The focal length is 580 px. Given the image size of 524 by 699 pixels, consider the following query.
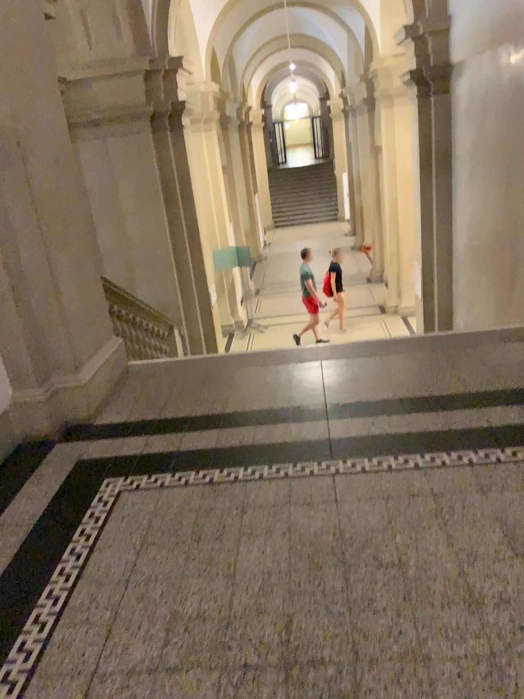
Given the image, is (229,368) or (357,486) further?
(229,368)

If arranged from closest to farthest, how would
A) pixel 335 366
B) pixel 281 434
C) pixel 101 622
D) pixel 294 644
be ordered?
1. pixel 294 644
2. pixel 101 622
3. pixel 281 434
4. pixel 335 366

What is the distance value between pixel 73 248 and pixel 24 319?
0.55 m

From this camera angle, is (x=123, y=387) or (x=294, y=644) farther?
(x=123, y=387)

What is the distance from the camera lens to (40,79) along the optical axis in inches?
133

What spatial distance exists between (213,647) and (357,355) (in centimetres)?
247

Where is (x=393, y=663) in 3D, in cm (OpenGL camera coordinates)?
(39, -94, -170)

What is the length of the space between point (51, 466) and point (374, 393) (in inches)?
72.6

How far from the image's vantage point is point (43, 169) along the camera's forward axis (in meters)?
3.33

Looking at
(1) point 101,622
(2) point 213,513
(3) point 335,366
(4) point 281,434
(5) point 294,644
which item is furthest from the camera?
(3) point 335,366

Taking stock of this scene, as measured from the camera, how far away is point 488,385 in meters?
3.33

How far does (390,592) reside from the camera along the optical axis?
196cm

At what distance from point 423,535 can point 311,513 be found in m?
0.46

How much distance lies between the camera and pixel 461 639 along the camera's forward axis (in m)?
1.76

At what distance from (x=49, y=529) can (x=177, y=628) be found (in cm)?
90

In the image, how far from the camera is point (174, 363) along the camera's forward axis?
14.1 ft

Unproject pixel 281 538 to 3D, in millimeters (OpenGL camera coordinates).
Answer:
(80, -775, -2299)

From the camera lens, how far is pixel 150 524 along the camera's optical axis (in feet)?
8.16

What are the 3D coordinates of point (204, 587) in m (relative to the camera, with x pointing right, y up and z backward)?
(-0.20, -0.88, -2.08)

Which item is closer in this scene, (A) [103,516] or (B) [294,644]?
(B) [294,644]

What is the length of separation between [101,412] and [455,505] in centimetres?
223

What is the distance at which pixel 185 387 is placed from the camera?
12.7 feet

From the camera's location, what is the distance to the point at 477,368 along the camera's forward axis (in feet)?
11.7
